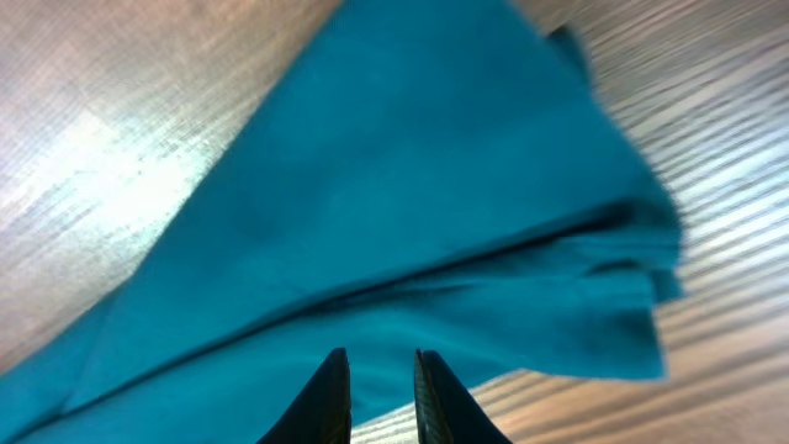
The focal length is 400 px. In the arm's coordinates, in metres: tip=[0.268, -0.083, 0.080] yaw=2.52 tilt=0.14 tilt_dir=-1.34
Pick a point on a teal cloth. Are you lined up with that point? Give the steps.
Teal cloth: at (428, 210)
Going straight down, the gripper lands at: (413, 232)
Offset right in the image: about 0.007 m
Offset up in the image: about 0.011 m
Image right, in the arm's axes = (cos(yaw), sin(yaw)) = (cos(2.52), sin(2.52)) = (-0.813, 0.582)
Image up, in the arm's axes = (-sin(yaw), cos(yaw)) = (-0.582, -0.813)
Move = offset right * image right + offset up * image up = 0.007 * (-0.813, 0.582) + 0.011 * (-0.582, -0.813) = (-0.012, -0.005) m
New position = tip + move = (0.268, -0.083) + (-0.012, -0.005) = (0.256, -0.088) m
Length of the move = sqrt((-0.012)^2 + (-0.005)^2) = 0.013 m
Lined up (within 0.02 m)? 0.013 < 0.02, so yes
